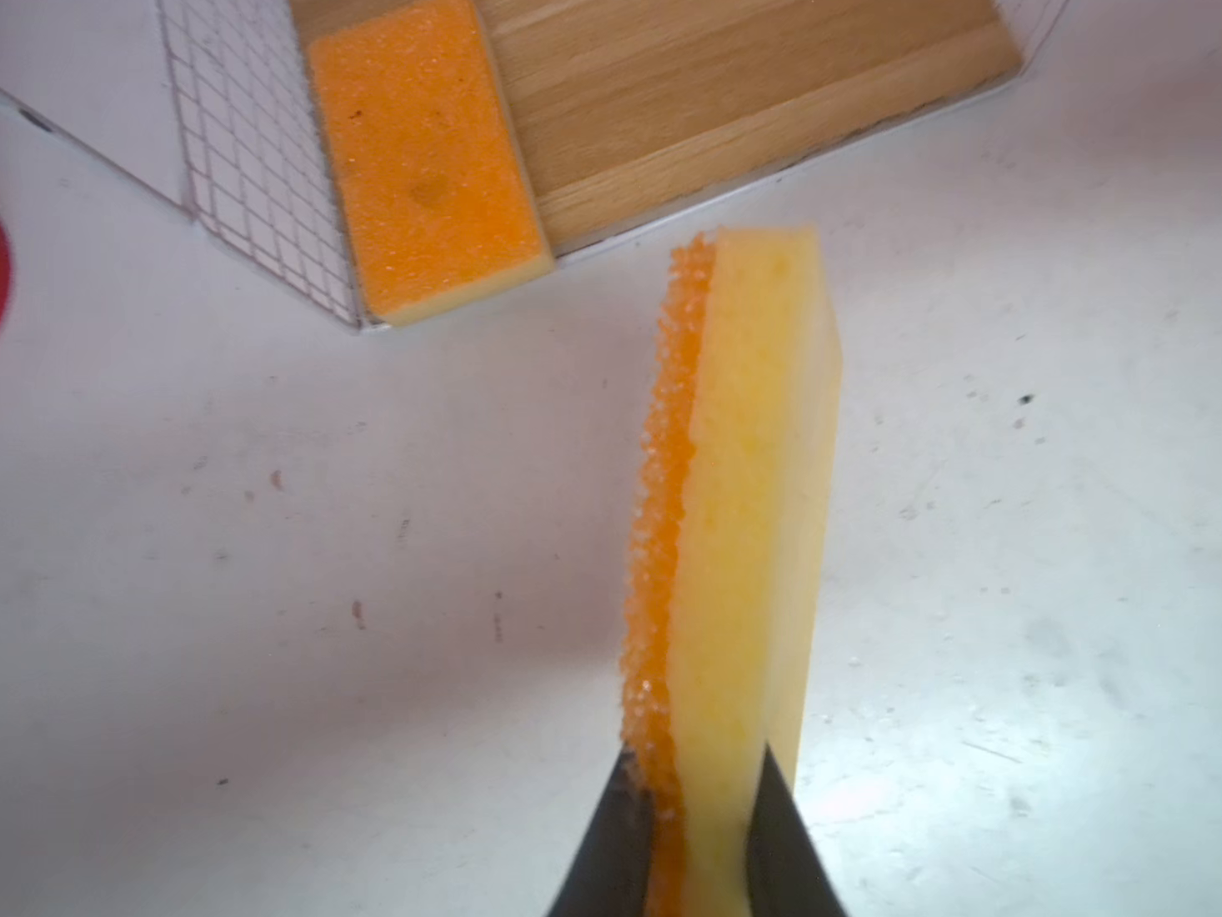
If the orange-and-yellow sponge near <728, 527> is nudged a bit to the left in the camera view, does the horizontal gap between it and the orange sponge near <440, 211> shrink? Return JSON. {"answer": "yes"}
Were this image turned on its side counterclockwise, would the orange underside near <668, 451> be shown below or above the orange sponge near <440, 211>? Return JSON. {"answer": "above"}
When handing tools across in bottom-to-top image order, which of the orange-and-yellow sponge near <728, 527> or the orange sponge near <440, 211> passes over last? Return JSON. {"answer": "the orange sponge"}
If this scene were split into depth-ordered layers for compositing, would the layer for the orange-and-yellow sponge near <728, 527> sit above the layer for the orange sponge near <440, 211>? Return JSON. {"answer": "yes"}
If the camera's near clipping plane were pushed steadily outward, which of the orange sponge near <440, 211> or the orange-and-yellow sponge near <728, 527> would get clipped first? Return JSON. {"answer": "the orange-and-yellow sponge"}
